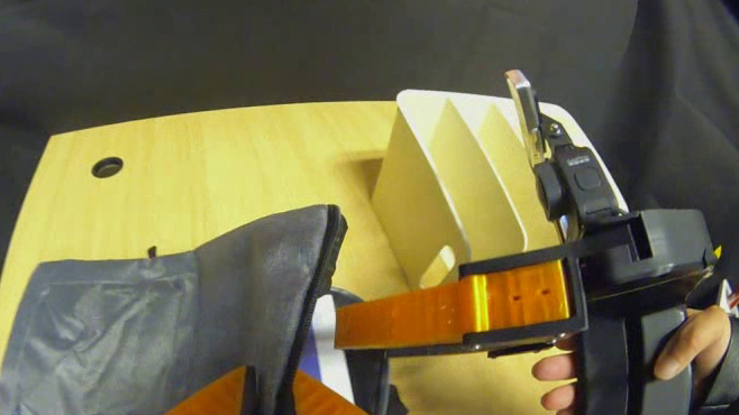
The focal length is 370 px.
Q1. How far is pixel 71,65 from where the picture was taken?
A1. 402 mm

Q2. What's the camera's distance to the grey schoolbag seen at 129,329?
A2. 273 mm

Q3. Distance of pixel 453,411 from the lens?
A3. 349 mm

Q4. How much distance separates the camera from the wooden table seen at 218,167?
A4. 528 mm

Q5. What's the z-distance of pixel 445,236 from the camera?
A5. 378 mm

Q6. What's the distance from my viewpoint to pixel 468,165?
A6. 456 mm

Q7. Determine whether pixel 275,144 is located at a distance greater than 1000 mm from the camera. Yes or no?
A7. No

